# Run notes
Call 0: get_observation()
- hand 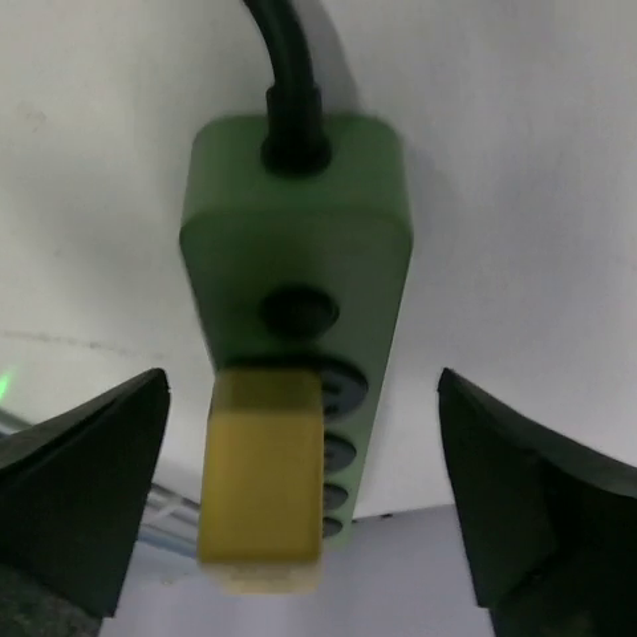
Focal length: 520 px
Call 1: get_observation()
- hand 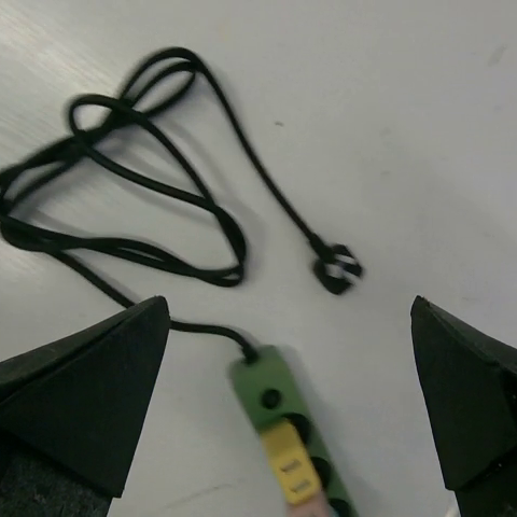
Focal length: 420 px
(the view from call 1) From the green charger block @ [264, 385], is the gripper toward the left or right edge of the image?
right
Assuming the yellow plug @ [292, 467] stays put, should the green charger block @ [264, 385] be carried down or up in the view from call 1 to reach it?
down
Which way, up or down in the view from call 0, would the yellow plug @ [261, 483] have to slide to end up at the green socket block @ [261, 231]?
up
